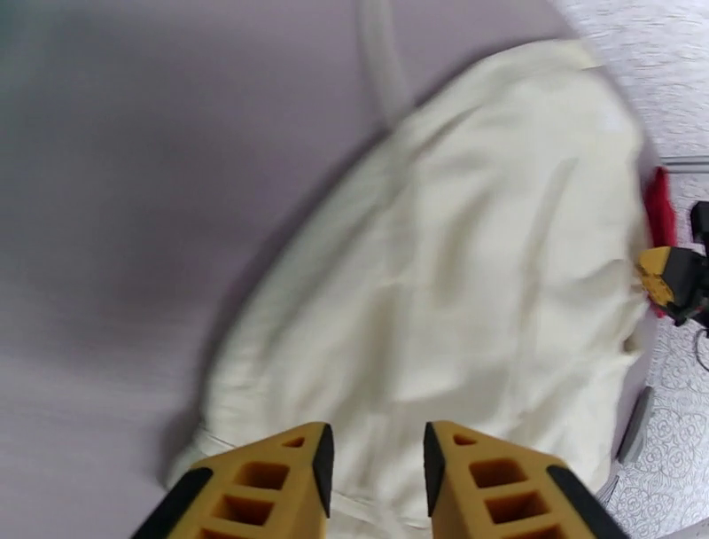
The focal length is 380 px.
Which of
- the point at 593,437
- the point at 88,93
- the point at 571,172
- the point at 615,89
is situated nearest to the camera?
the point at 88,93

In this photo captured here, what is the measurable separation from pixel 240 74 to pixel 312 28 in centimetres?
4.2

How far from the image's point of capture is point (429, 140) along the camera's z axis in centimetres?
17.8

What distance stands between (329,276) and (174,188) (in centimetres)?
7.0

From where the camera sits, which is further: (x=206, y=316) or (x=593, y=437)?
(x=593, y=437)

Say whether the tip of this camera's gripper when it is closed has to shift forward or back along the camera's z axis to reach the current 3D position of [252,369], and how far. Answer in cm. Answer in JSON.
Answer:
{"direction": "forward", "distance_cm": 4.3}

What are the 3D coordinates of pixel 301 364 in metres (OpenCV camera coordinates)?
(-0.026, 0.041, 0.146)

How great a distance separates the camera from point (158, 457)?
0.361 feet

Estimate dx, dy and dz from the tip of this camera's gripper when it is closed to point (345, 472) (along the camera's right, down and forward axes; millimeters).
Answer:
(-13, 53, 70)

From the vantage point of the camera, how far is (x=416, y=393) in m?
0.181

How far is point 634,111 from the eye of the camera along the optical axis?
43.8cm

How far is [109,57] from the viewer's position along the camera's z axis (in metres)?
0.092

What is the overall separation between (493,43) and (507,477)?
25.5cm

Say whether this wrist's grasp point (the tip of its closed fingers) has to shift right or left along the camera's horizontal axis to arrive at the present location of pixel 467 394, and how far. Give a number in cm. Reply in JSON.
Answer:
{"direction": "right", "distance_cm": 5.6}

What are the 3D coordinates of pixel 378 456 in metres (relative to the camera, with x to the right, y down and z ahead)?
(0.007, 0.098, 0.171)

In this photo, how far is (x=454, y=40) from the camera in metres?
0.190

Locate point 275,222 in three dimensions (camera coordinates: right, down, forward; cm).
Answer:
(-3.4, -1.6, 13.7)

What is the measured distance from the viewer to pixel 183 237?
11.7 centimetres

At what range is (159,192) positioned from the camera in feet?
0.363

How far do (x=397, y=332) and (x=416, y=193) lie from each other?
0.217 feet

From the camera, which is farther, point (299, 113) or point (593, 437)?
point (593, 437)

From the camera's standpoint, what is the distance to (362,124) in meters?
0.157

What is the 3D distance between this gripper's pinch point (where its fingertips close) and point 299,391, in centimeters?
6.3

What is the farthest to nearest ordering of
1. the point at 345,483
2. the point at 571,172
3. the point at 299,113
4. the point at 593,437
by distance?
1. the point at 593,437
2. the point at 571,172
3. the point at 345,483
4. the point at 299,113

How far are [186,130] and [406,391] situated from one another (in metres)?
0.152

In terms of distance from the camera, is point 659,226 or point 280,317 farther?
point 659,226

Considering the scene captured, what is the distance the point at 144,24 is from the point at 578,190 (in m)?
0.308
